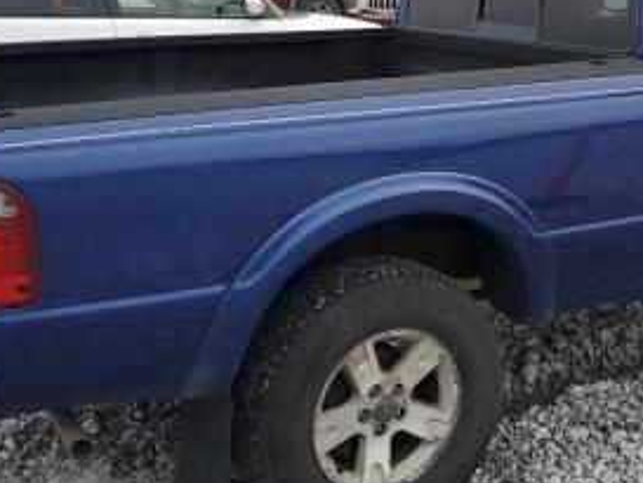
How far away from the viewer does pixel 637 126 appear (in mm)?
3740

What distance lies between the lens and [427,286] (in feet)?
11.5

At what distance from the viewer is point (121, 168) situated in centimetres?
303

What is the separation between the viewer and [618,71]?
378 cm

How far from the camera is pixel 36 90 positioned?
4680 mm

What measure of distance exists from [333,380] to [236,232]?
0.57 m

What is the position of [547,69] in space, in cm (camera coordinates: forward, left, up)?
(372, -69, 53)

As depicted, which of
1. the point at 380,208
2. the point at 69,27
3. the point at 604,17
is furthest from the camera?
the point at 69,27

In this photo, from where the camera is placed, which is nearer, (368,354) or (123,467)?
(368,354)

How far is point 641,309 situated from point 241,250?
273cm

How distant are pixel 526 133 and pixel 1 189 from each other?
147 cm

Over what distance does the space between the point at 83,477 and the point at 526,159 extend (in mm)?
1824

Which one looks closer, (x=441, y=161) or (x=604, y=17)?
(x=441, y=161)

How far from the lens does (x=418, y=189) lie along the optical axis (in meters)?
3.38

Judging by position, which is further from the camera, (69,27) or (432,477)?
(69,27)

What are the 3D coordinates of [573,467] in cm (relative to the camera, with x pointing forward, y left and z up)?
(406, -84, -76)

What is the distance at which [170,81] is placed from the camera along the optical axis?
4.92 metres

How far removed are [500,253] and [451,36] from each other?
1343mm

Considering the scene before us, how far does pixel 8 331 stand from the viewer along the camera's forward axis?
9.97ft

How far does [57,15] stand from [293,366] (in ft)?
17.3

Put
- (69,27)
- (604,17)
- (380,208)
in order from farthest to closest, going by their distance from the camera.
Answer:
(69,27)
(604,17)
(380,208)

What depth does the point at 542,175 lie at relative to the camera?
361 centimetres

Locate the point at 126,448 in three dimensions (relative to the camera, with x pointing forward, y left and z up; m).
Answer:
(4.36, 0.66, -0.71)
